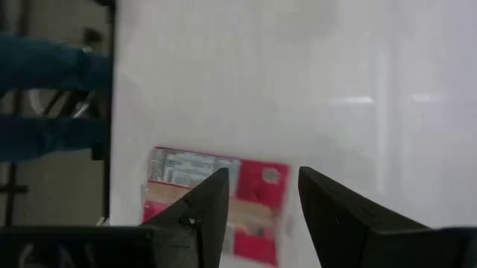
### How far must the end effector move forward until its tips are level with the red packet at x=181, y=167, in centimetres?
15.3 cm

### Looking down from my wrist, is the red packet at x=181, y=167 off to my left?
Yes

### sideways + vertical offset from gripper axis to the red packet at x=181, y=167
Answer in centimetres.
Left: 7.8 cm; down: 7.8 cm

